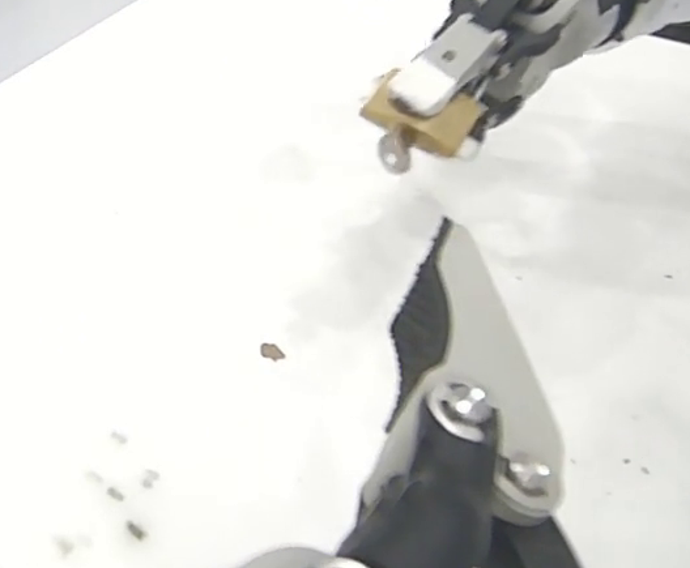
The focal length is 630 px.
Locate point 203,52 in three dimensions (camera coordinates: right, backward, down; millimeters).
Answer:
(-130, -591, -226)

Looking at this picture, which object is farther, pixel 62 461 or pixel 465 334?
pixel 62 461

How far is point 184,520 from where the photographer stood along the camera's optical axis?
29.0cm

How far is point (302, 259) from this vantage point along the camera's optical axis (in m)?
0.425

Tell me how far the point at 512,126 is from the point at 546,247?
0.147m

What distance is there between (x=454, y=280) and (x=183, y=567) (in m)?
0.217

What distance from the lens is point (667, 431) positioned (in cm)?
38.8

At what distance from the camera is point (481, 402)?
3.82 inches

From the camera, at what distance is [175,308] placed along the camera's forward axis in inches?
14.67

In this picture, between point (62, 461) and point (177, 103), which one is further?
point (177, 103)

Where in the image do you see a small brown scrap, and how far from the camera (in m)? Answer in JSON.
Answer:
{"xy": [272, 353], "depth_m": 0.366}

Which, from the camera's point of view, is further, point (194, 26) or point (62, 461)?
point (194, 26)

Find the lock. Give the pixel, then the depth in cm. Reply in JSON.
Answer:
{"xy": [427, 129], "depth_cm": 28.9}

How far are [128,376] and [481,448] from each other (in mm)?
276

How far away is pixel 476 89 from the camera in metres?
0.308

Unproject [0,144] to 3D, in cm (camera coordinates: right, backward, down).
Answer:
(-26.7, -44.3, -10.8)

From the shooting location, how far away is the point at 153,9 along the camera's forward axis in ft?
2.103

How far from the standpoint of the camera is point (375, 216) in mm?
468

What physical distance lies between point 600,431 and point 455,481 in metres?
0.316
